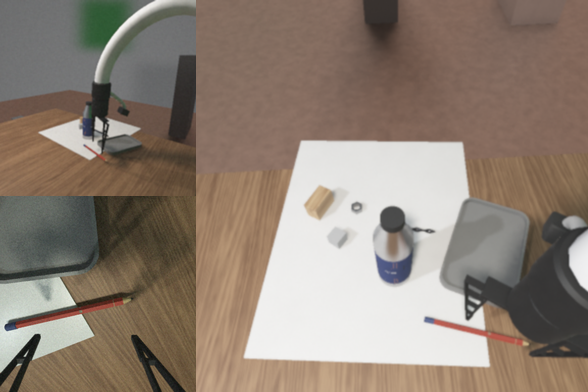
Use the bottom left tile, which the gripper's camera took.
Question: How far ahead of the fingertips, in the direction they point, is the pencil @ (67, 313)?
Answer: 33 mm forward.

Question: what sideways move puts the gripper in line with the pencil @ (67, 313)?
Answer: Maybe 20 mm left.

